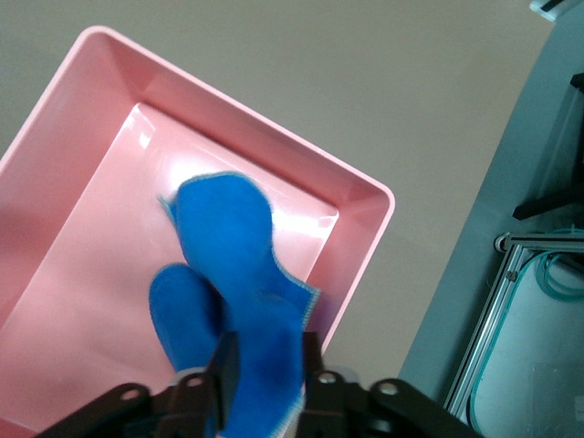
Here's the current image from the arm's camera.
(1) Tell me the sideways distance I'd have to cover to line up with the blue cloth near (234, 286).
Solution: For the blue cloth near (234, 286): 2.9 cm left.
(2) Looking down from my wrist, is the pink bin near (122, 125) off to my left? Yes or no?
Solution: Yes
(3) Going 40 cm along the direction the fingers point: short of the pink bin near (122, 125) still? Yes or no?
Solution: No
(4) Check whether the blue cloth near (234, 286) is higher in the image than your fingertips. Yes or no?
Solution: Yes.
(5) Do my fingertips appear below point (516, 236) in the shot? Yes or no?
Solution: Yes.
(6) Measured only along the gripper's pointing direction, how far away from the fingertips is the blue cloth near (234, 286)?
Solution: 7.7 cm in the pointing direction.
